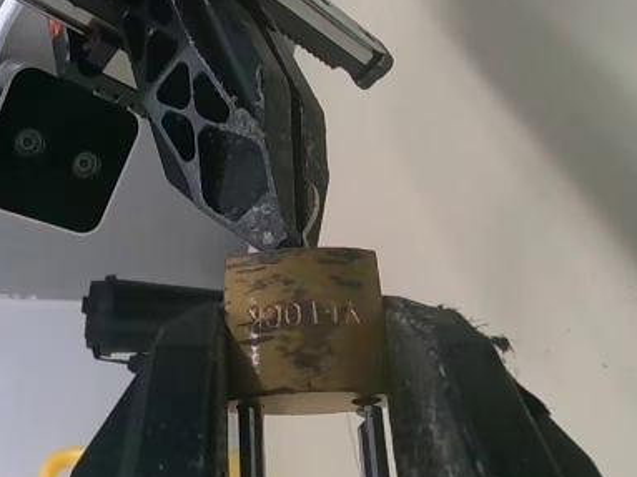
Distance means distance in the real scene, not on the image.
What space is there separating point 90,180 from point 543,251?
147 mm

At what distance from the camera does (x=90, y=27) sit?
14.2 cm

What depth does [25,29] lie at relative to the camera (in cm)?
15.4

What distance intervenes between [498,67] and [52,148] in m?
0.18

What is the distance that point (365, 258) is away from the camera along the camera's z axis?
102 millimetres

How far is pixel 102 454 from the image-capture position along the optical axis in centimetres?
6.6

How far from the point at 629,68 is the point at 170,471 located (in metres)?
0.18

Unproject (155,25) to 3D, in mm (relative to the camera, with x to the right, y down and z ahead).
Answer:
(-33, -43, 131)

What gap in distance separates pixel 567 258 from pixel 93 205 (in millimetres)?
145

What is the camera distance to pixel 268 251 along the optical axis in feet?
0.34

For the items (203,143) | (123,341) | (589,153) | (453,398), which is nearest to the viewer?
(453,398)

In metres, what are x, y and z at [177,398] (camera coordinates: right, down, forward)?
(-0.016, 0.018, 0.071)

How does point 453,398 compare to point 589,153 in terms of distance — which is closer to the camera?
point 453,398

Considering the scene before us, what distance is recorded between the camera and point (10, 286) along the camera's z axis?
32.79 inches

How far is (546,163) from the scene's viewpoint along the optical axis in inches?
8.95

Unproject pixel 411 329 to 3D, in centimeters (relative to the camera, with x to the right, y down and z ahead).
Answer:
(1.2, 1.2, 8.8)

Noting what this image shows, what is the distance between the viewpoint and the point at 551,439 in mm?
69

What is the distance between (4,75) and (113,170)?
0.04 m

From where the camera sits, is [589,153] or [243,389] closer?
[243,389]

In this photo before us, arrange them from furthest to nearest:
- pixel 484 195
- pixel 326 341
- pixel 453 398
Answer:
1. pixel 484 195
2. pixel 326 341
3. pixel 453 398

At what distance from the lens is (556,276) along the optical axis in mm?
217

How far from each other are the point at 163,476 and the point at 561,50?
8.12 inches
